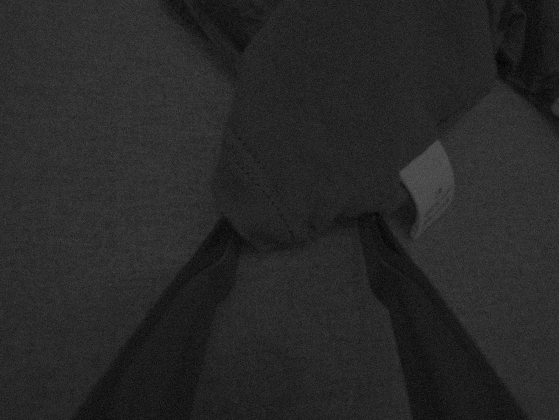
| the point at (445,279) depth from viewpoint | 10.7 cm |
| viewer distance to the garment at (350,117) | 8.7 cm |
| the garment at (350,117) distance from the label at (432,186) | 4.0 cm |
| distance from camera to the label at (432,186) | 9.9 cm |
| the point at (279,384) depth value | 8.7 cm |
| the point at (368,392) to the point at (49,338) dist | 9.7 cm |
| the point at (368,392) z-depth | 9.1 cm |
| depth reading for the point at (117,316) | 8.4 cm |
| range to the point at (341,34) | 8.5 cm |
